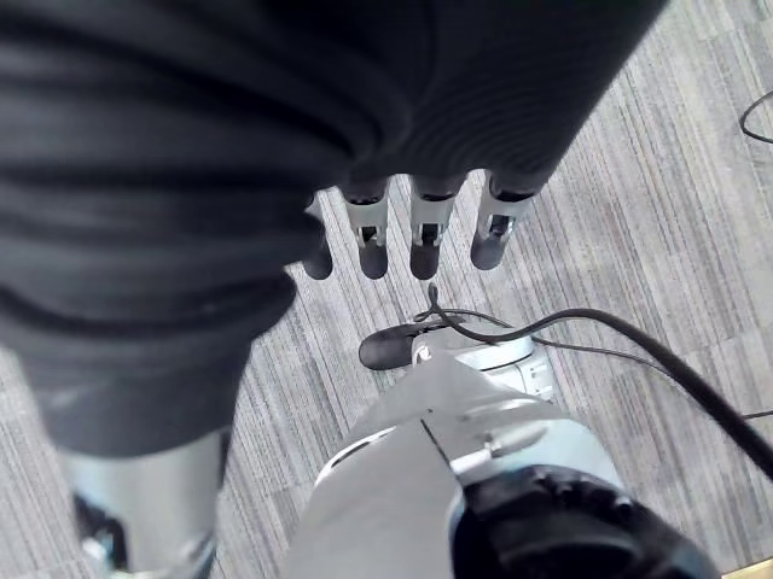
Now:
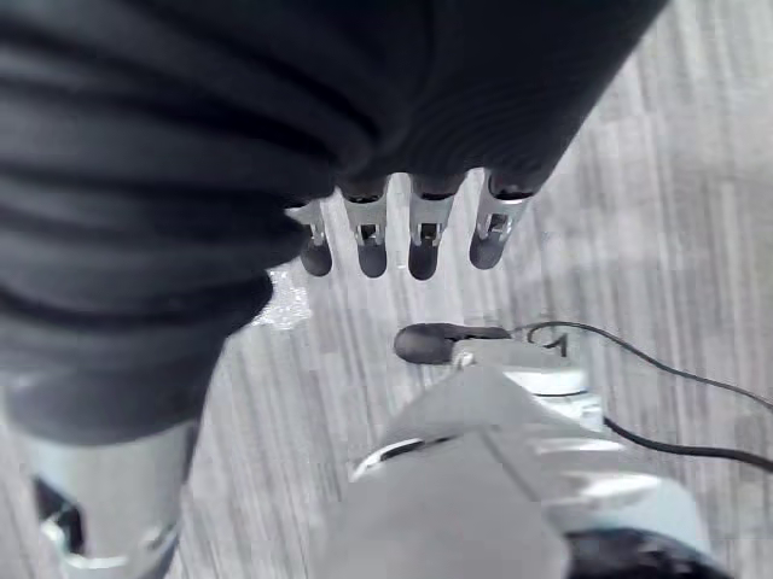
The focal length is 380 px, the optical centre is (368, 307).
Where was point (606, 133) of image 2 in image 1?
hidden
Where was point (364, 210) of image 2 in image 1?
on the gripper
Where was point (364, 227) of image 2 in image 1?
on the gripper
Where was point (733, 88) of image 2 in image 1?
hidden
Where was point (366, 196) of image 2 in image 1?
on the gripper
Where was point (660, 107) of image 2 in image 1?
hidden
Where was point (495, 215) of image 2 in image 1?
on the gripper
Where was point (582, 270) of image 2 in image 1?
hidden
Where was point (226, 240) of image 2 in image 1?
on the gripper
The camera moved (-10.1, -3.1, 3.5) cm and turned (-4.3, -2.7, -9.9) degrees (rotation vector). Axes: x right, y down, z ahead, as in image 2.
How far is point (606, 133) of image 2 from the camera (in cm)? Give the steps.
In image 1: hidden, so can't triangulate
Depth by eye ≈ 58.6 cm
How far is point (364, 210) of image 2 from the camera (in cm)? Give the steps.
In image 1: it moves with the camera, so can't triangulate
Depth by eye ≈ 13.6 cm
